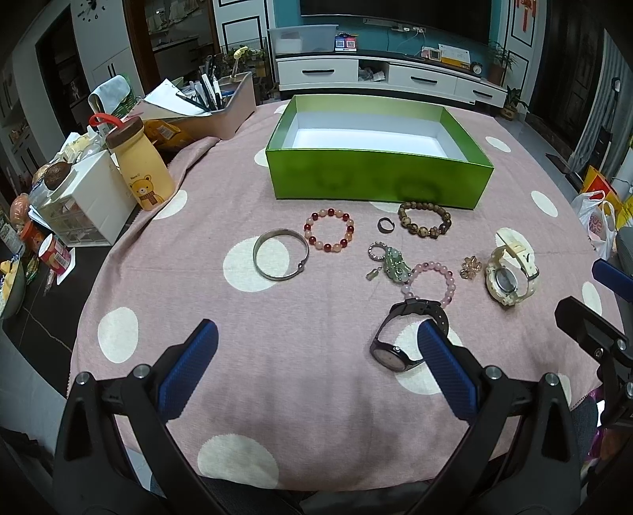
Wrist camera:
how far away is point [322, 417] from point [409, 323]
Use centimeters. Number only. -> 11.2
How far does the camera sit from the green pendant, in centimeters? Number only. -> 22.8
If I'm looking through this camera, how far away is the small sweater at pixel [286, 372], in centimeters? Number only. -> Not found
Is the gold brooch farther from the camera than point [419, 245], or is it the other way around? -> point [419, 245]
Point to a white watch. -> [506, 279]
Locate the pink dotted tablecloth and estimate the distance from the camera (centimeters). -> [316, 300], 22.2 centimetres
